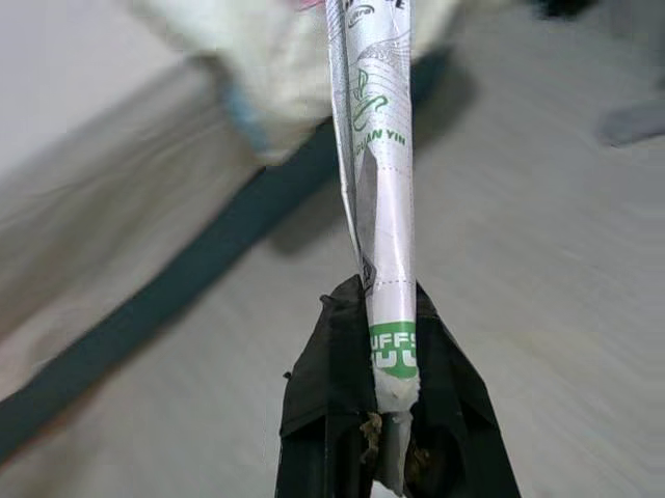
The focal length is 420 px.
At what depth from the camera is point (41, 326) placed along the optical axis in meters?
0.570

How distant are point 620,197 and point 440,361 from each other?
1.017 metres

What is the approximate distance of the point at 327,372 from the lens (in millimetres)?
65

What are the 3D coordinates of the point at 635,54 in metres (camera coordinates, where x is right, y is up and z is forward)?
(0.767, 0.480, 1.064)

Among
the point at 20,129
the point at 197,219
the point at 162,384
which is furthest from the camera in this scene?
the point at 162,384

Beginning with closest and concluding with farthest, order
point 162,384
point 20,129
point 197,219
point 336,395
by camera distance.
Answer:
point 336,395 < point 20,129 < point 197,219 < point 162,384

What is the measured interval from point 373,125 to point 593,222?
952mm

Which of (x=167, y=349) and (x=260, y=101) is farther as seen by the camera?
(x=167, y=349)

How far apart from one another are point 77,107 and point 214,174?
0.188m

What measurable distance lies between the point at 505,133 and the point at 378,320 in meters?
1.030

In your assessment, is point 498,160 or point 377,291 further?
point 498,160

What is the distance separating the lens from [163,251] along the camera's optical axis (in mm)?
637

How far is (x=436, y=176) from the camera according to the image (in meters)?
0.936

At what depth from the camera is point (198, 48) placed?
49.4cm

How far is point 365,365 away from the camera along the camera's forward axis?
0.067 metres

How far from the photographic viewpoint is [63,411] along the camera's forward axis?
0.839 meters

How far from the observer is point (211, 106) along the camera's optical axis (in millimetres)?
536

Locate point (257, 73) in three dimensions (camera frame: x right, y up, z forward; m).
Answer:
(-0.088, 0.196, 0.483)

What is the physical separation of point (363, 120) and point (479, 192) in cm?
88.9

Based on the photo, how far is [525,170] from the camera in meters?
0.929

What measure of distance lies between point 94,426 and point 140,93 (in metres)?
0.676

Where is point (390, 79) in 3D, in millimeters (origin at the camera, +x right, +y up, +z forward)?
(12, 34, 87)

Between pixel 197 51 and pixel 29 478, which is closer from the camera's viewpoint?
pixel 197 51
